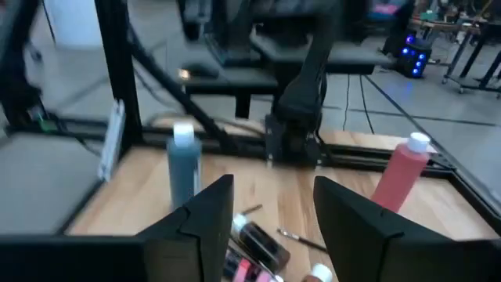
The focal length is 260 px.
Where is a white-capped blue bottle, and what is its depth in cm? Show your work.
Pixel: (183, 145)
Endpoints: (169, 166), (200, 166)
Size in the image = 200 - 169 = 31 px
Real size: about 4.3 cm
Depth = focal length * real size / size in the image = 260 * 4.3 / 31 = 36.1 cm
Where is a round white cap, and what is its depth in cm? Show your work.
Pixel: (183, 128)
Endpoints: (174, 134), (194, 133)
Size in the image = sqrt((194 - 174)^2 + (134 - 133)^2) = 20 px
Real size: about 2.6 cm
Depth = focal length * real size / size in the image = 260 * 2.6 / 20 = 33.8 cm
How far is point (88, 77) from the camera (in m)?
2.93
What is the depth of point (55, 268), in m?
0.04
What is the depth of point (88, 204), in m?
0.42
